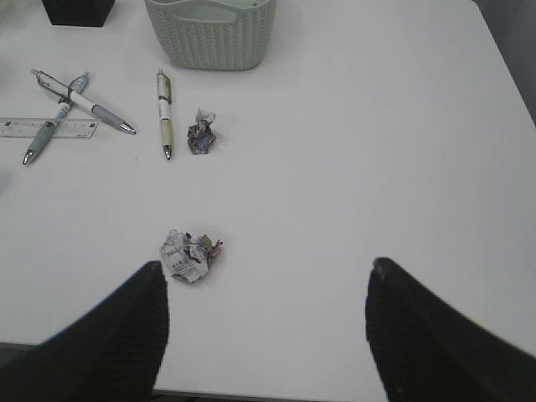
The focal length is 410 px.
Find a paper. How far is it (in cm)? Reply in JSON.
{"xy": [188, 255], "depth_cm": 34.1}
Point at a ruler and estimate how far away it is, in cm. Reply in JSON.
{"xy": [15, 127], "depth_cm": 45.5}
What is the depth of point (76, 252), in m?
0.369
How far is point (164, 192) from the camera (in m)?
0.411
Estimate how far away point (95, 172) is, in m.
0.423
